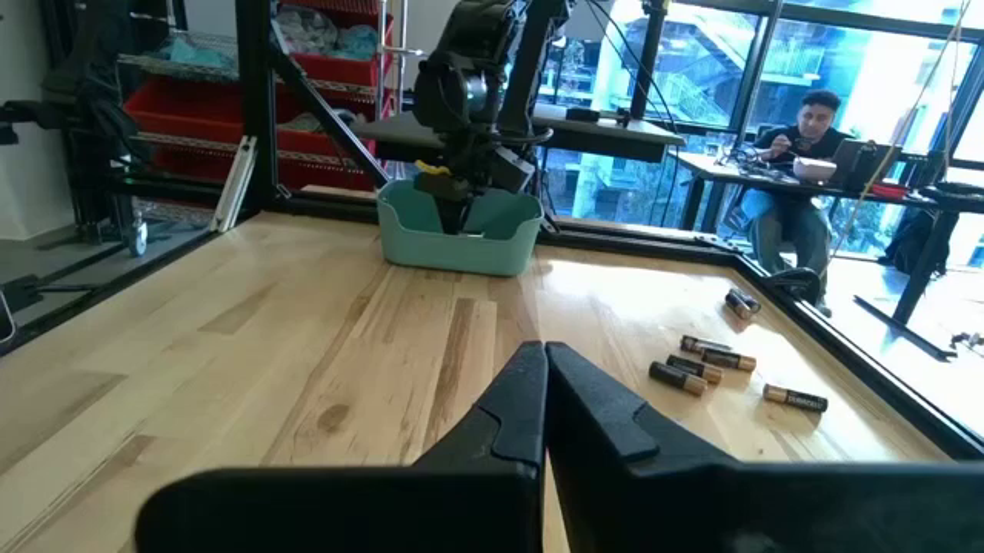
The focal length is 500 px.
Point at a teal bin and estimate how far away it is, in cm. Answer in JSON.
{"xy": [489, 251], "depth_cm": 58.7}
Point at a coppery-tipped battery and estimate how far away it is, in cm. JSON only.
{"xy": [794, 398], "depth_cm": 42.5}
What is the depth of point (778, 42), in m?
3.398
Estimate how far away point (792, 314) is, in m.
0.612
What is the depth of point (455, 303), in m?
0.533
